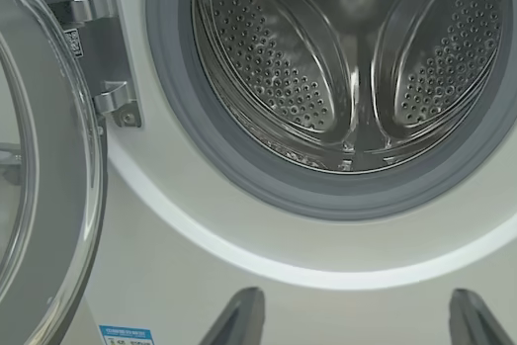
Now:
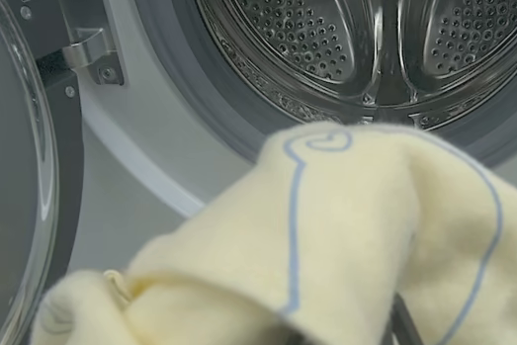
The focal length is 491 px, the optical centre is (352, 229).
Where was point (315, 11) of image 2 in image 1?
[300, 71]
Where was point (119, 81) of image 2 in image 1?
[137, 124]
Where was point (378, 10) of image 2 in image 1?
[354, 70]
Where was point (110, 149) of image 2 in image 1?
[126, 180]
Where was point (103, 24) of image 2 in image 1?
[127, 78]
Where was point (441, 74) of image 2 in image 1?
[410, 123]
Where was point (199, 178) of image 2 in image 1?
[201, 207]
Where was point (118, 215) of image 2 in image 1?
[128, 240]
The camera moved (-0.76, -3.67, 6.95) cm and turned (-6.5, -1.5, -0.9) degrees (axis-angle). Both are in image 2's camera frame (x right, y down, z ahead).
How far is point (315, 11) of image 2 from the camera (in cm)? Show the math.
Match in image 1: (300, 71)
Lens distortion: small
Corrected for the turn = (300, 71) rotated by (6.5, 1.5, 0.9) degrees = (314, 7)
Disparity in y = 7 - 11 = -4 px, too small to triangulate
Depth ~ 61.7 cm
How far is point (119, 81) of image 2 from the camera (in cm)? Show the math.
Match in image 1: (137, 124)
Lens distortion: small
Corrected for the turn = (137, 124) rotated by (6.5, 1.5, 0.9) degrees = (148, 62)
Disparity in x = 148 - 119 = 29 px
Pixels from centre = 148 - 352 = -204 px
Depth = (focal length * move right - pixels from centre * move ahead) / disparity = (491 * (-0.76) - (-204) * 6.95) / 29 = (-373.16 - (-1417.8)) / 29 = 1044.64 / 29 = 36.0 cm
